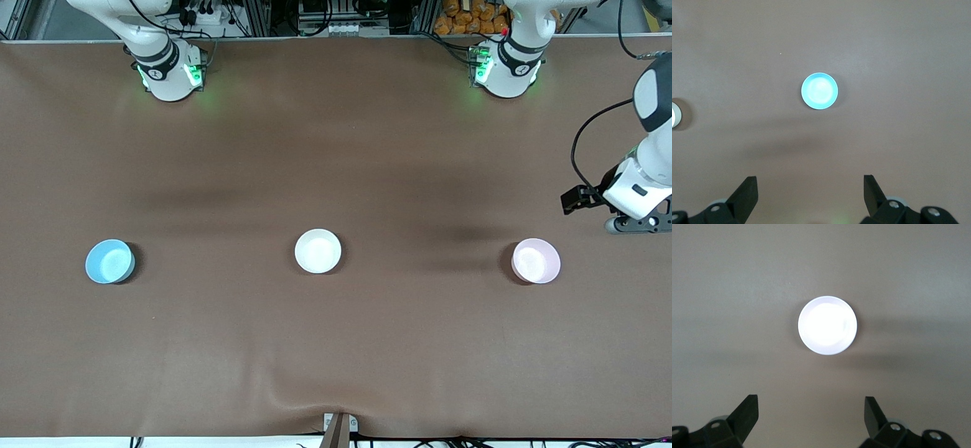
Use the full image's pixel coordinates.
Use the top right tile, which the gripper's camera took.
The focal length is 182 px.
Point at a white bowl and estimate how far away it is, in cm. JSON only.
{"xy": [675, 114], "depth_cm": 60.6}
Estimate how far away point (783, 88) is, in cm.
63.8
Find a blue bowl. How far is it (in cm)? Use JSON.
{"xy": [819, 91], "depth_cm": 62.3}
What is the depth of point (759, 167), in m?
0.68
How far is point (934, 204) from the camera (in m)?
0.69
